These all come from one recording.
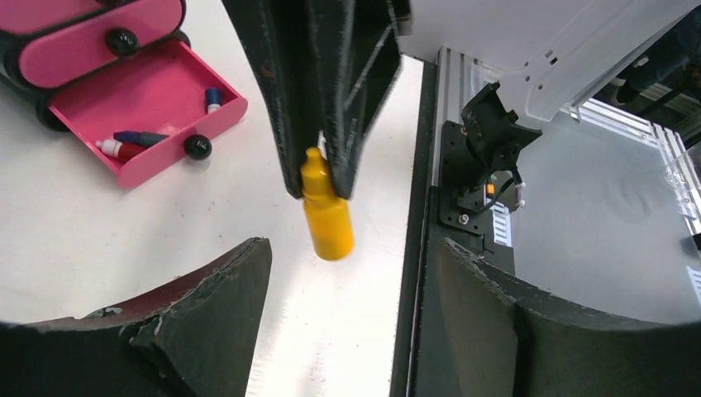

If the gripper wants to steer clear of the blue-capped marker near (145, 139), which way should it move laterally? Right
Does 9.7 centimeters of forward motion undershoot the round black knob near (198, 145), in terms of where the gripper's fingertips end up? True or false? True
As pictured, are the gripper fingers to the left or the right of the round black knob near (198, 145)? Right
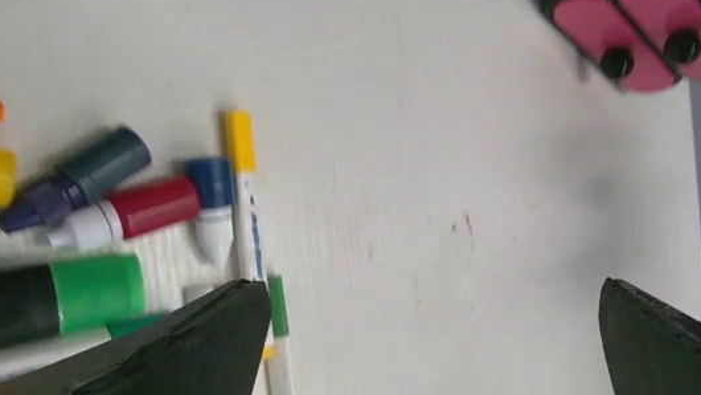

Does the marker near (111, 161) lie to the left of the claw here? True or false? True
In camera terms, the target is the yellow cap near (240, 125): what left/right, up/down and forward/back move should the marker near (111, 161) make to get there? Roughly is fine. Right: 3 centimeters, then up: 2 centimeters, then forward: 5 centimeters
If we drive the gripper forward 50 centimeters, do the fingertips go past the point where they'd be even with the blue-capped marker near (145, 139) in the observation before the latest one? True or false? True
